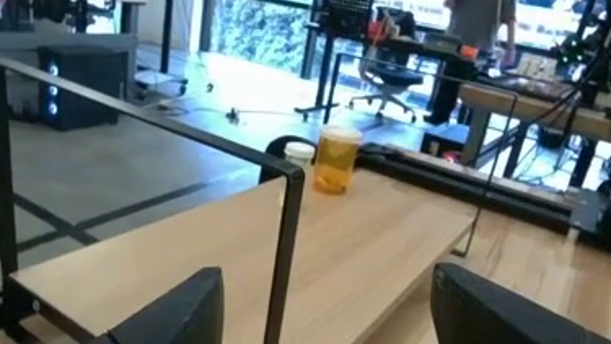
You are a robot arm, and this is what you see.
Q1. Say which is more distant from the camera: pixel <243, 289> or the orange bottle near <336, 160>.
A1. the orange bottle near <336, 160>

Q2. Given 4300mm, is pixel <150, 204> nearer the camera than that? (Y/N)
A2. Y

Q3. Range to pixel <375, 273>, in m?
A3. 0.418m

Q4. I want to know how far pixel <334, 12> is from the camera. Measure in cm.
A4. 381.3cm

